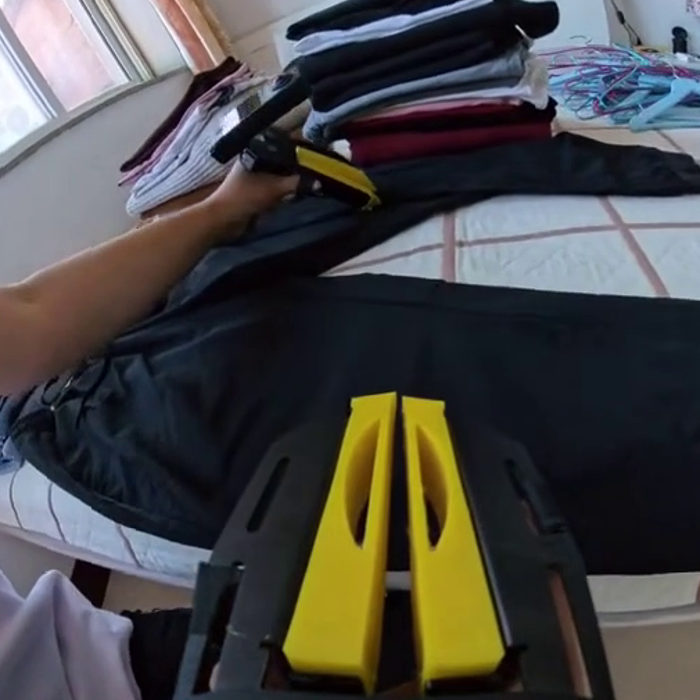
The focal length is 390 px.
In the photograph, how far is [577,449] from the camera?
0.204m

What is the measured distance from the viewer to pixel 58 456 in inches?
17.43

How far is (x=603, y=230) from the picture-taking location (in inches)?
13.78

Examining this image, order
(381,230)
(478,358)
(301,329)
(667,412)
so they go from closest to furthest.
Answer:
(667,412) < (478,358) < (301,329) < (381,230)

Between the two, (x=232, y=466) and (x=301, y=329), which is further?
(x=301, y=329)

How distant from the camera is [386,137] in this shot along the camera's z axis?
57.3 cm

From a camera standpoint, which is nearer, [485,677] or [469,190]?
[485,677]

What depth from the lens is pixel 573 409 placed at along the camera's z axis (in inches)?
8.74

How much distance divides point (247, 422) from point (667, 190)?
1.754 ft

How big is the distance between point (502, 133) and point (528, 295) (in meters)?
0.335

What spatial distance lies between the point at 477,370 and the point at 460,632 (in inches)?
9.26

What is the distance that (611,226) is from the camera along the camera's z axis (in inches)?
13.81

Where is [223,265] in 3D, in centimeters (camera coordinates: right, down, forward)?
(-17.4, -12.1, 53.6)

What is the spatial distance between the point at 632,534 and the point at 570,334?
15.0 centimetres

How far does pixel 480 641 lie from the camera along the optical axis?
5.0cm

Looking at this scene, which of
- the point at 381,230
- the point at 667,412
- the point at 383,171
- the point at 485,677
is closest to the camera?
the point at 485,677

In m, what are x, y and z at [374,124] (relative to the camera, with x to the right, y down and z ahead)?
(0.028, -0.347, 0.560)

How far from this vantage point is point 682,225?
318mm

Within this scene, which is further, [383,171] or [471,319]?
[383,171]

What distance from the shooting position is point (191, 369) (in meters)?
0.425

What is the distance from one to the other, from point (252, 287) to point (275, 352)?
0.501 feet

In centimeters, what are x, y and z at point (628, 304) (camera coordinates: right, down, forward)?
(21.5, -4.8, 26.1)

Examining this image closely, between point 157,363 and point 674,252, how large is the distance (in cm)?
58.0
